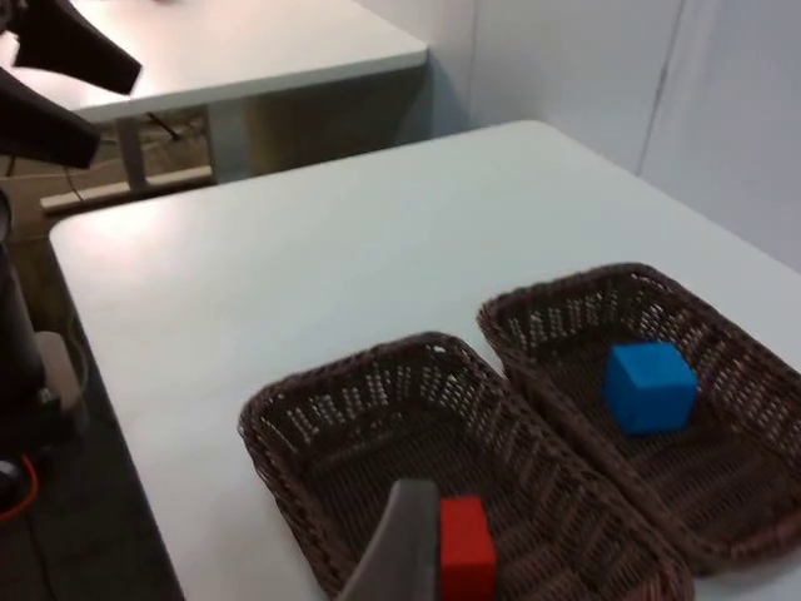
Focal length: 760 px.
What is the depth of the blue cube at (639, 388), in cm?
59.7
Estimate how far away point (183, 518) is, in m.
0.546
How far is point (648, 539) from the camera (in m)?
0.466
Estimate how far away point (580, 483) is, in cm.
50.4
